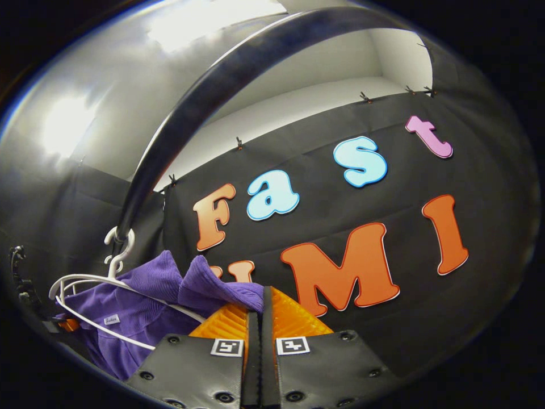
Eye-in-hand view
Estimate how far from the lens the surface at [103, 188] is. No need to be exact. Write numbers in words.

Seventy-two centimetres

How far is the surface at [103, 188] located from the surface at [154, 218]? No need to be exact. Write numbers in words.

Forty-two centimetres

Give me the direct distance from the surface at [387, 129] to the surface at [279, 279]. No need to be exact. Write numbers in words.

Eighty-nine centimetres

